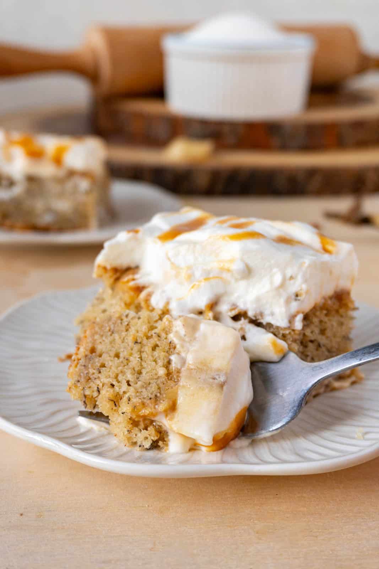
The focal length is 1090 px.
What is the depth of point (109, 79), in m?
0.678
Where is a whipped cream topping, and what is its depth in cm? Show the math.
Location: (233, 271)
Endpoints: (102, 251), (352, 285)
Span in the image = sqrt((352 - 102)**2 + (285 - 251)**2) = 252 px
Physical span ~ 7.7 cm
Depth = focal length * physical span / span in the image = 1090 * 7.7 / 252 = 33.3 cm
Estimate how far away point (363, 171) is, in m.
0.603
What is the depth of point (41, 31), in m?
0.822
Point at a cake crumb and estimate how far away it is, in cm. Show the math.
Location: (189, 149)
Endpoints: (163, 150), (214, 148)
Span in the image = sqrt((214 - 163)**2 + (150 - 148)**2) = 51 px
Physical span ~ 2.9 cm
Depth = focal length * physical span / span in the image = 1090 * 2.9 / 51 = 62.0 cm
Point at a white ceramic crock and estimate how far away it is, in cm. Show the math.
Location: (237, 77)
Endpoints: (164, 78), (309, 77)
Span in the image = sqrt((309 - 164)**2 + (78 - 77)**2) = 145 px
Physical span ~ 8.1 cm
Depth = focal length * physical span / span in the image = 1090 * 8.1 / 145 = 60.9 cm
